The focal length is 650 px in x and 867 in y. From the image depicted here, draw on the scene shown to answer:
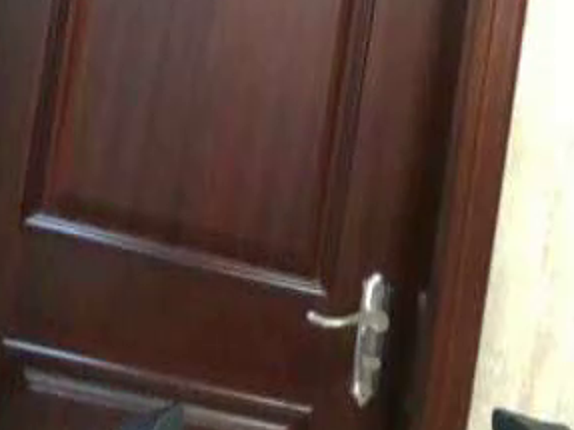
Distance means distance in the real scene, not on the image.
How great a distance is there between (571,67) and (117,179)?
0.65 metres

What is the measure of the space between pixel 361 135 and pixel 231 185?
0.654 ft

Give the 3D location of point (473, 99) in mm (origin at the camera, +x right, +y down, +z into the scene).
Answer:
(252, -118, 873)

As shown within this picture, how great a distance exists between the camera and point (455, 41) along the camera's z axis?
3.081 ft

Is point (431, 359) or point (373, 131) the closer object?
point (431, 359)

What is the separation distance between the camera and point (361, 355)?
94.9 centimetres

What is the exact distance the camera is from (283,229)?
950mm

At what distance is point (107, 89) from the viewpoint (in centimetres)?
91.4

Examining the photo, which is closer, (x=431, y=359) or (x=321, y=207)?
(x=431, y=359)

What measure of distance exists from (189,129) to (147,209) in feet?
0.34

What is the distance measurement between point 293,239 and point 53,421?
386mm

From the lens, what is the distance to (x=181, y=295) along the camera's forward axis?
3.060ft

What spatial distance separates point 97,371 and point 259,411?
9.17 inches

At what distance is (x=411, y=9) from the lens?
96.9cm

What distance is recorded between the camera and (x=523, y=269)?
88.5cm

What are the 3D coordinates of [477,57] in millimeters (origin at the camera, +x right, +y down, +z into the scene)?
(259, -161, 877)

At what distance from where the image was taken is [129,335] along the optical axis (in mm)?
924

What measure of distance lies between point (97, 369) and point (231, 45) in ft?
1.29

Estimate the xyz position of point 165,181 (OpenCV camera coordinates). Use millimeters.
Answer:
(-173, -36, 927)

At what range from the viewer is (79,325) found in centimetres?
91.5
